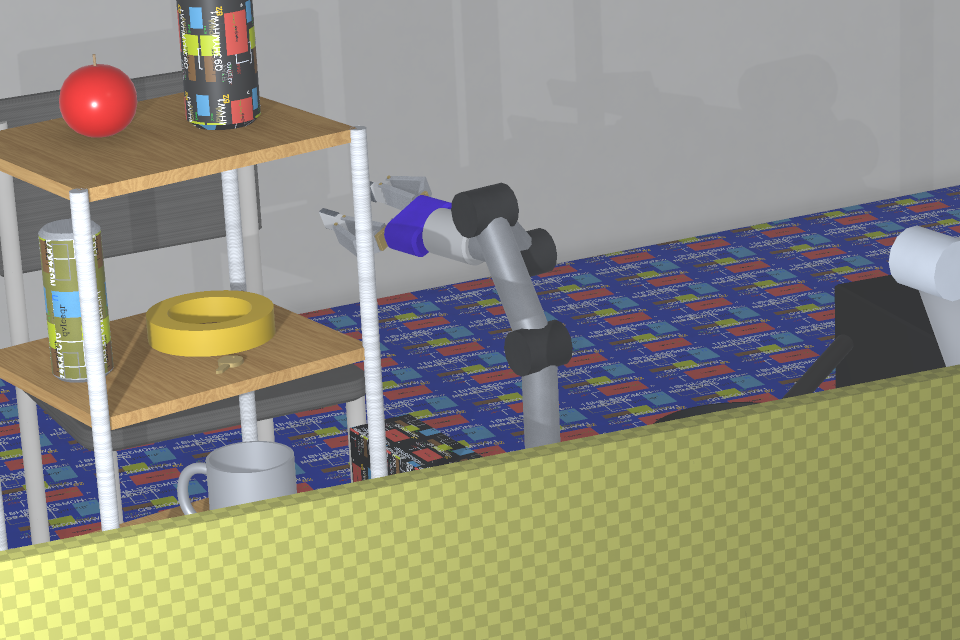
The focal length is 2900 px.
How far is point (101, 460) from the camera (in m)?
2.405
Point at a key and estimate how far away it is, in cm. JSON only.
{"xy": [228, 363], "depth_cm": 251.0}
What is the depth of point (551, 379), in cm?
325.2
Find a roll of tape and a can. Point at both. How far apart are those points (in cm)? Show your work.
Roll of tape: at (223, 337), depth: about 253.9 cm
Can: at (69, 300), depth: about 246.5 cm
Offset in the image plane: about 12.9 cm
Depth offset = 253.9 - 246.5 = 7.4 cm
Distance = sqrt(offset in the image plane^2 + depth offset^2) = sqrt(12.9^2 + 7.4^2) = 14.9 cm
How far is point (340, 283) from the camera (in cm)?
597.1
